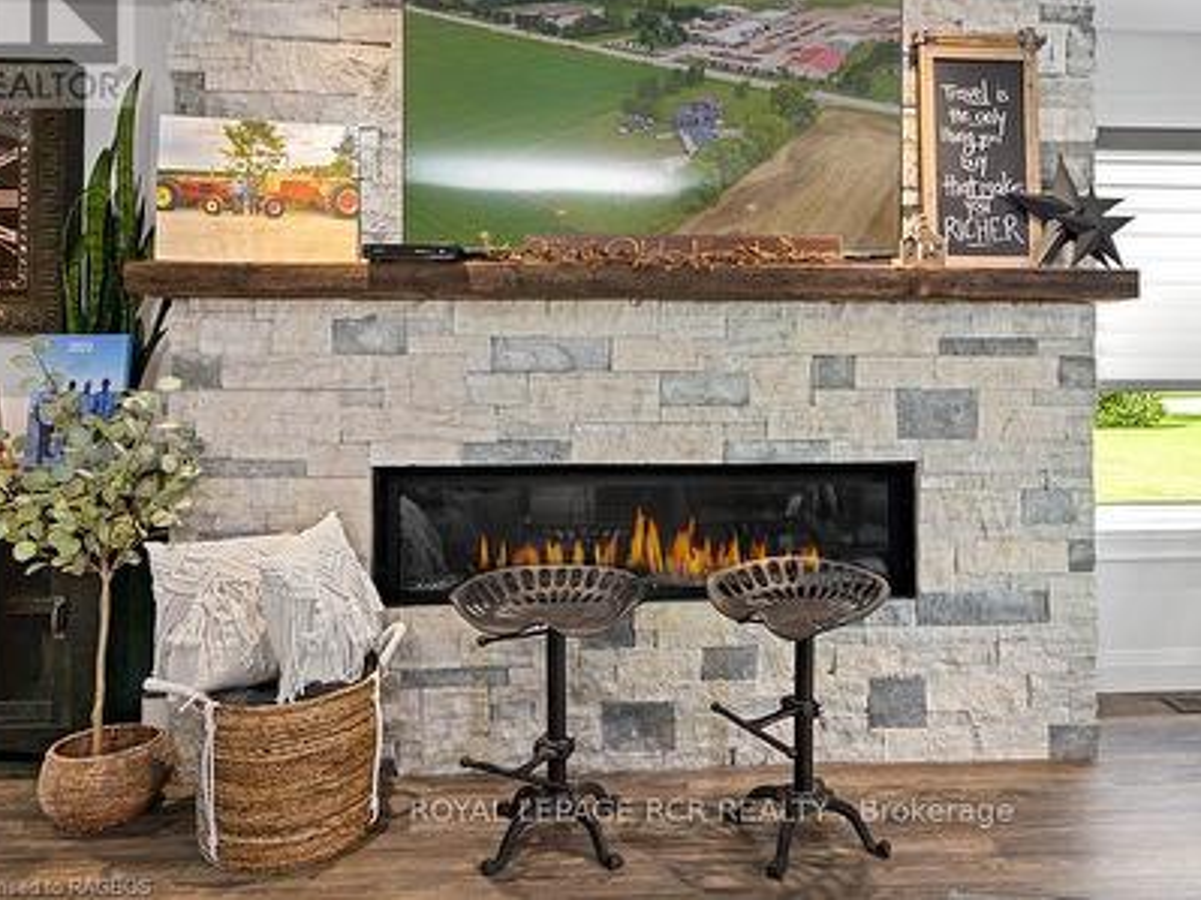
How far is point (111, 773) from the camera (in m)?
2.543
